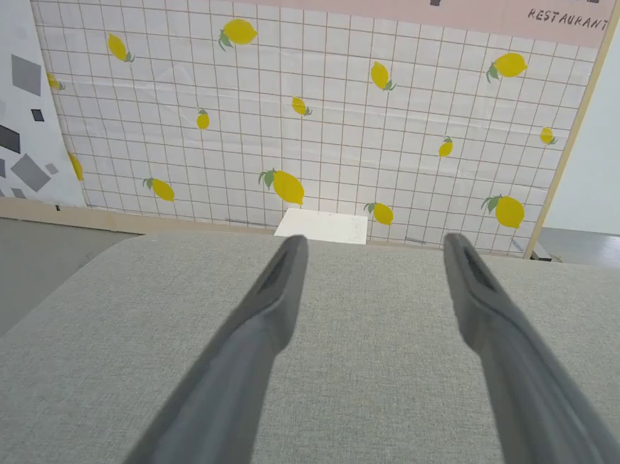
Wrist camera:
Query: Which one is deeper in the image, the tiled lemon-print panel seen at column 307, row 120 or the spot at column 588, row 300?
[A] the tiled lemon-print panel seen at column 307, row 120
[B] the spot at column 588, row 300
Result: [A]
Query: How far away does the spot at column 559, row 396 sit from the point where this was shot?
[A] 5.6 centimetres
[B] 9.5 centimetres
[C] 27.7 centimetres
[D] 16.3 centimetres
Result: [A]
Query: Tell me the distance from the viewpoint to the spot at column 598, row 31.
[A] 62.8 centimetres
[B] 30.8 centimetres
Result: [A]
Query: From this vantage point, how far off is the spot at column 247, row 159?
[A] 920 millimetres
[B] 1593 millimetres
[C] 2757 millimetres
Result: [A]
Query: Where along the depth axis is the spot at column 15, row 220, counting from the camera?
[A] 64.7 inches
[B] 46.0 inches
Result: [B]
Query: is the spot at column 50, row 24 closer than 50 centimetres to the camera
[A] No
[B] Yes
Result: [A]
